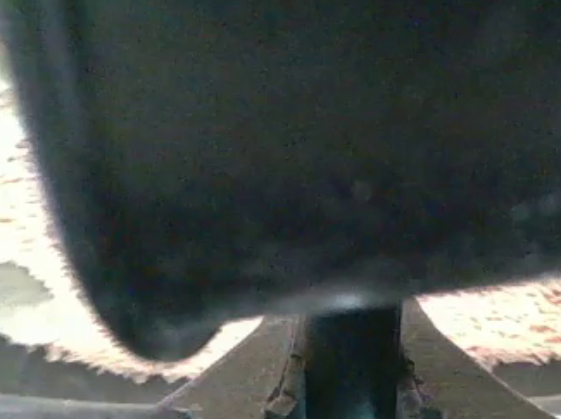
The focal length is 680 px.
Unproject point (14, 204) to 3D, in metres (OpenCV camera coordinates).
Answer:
(-0.076, -0.002, 0.203)

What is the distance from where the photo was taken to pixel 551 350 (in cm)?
19.0

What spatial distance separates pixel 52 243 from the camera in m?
0.210

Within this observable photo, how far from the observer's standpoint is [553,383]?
18.9cm

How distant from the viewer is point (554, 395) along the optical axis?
7.09 inches

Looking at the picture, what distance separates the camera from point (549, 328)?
184 millimetres

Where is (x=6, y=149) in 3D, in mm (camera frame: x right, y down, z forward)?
(-74, -16, 191)

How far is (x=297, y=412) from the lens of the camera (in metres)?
0.079

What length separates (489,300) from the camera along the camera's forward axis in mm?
183

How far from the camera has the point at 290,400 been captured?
8.0 cm

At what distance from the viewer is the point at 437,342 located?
0.101 m

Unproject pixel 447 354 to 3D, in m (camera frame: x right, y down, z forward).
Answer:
(0.024, 0.021, 0.096)
